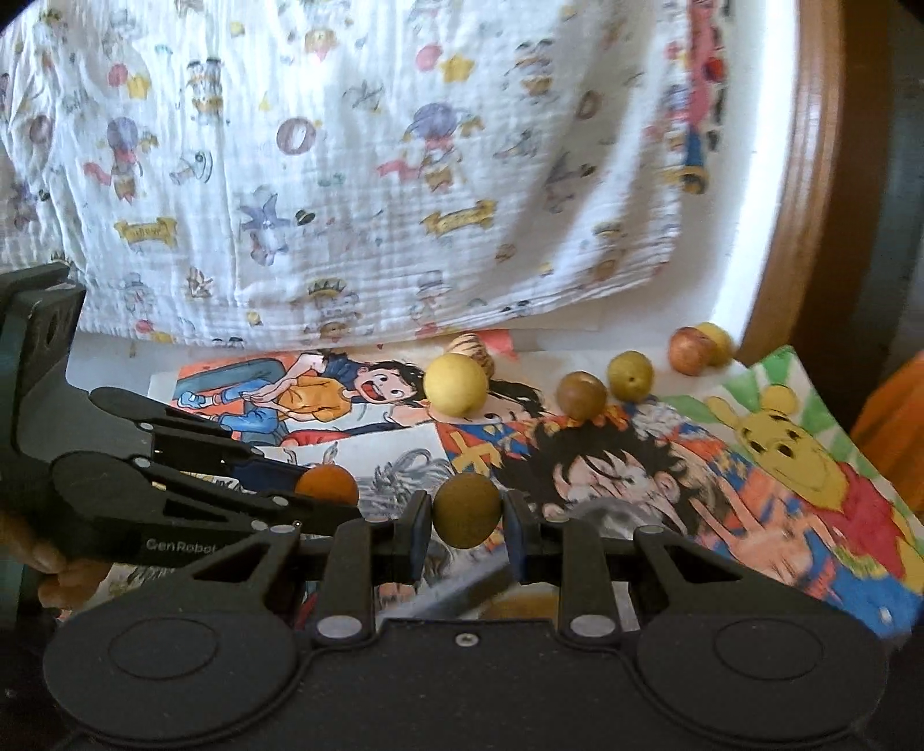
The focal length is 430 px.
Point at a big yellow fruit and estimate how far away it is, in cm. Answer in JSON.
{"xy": [454, 379], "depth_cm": 37.1}
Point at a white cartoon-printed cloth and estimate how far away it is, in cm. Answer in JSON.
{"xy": [242, 173], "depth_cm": 30.2}
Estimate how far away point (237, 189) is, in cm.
30.9
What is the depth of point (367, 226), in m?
0.36
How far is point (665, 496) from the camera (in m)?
0.33
